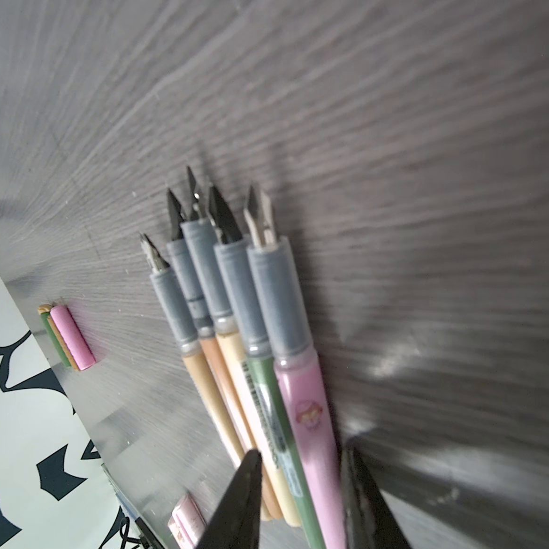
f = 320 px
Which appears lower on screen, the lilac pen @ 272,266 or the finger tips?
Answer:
the finger tips
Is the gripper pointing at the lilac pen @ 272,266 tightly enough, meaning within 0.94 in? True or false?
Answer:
false
